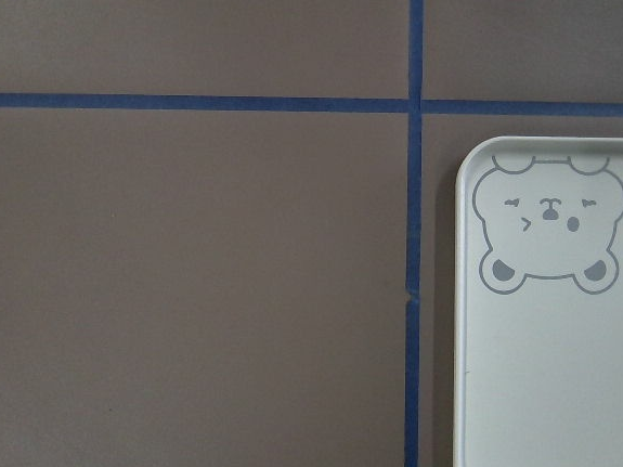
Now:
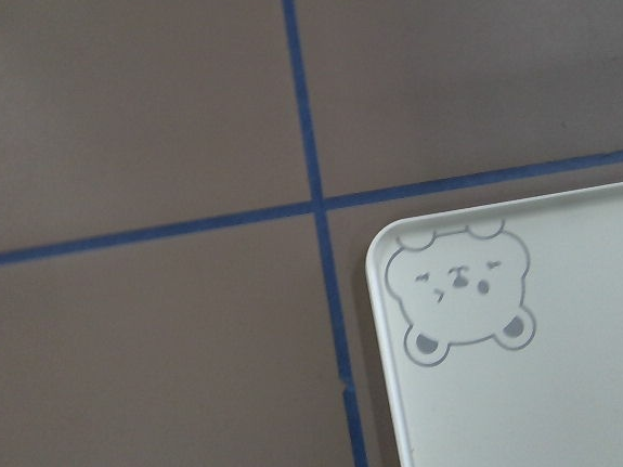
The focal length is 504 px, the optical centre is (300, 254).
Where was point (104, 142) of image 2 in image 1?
out of view
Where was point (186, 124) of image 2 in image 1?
out of view
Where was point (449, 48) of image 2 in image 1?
out of view
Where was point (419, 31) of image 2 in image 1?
out of view
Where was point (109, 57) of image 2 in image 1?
out of view
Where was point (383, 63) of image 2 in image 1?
out of view
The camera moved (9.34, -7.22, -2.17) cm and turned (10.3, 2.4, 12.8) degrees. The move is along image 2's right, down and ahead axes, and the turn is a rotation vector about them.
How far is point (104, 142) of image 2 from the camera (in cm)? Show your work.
In image 1: out of view, so can't triangulate
Estimated depth ≈ 40.0 cm
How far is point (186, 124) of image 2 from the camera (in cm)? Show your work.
In image 1: out of view, so can't triangulate
Estimated depth ≈ 40.3 cm
